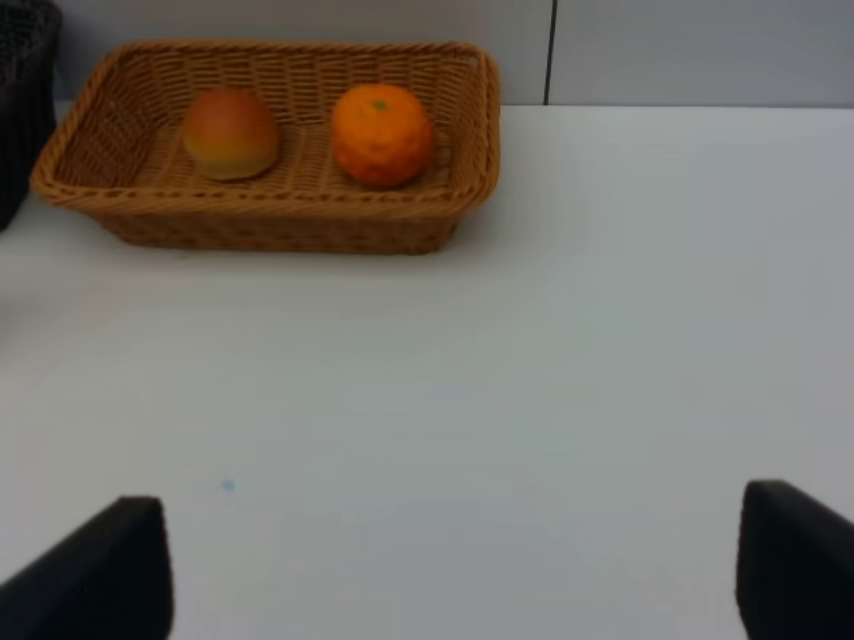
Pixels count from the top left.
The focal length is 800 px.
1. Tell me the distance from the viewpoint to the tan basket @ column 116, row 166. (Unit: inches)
22.8 in
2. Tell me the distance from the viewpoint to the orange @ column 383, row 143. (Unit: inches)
21.2 in
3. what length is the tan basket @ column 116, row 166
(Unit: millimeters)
295 mm
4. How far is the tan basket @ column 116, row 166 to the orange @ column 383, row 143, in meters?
0.197 m
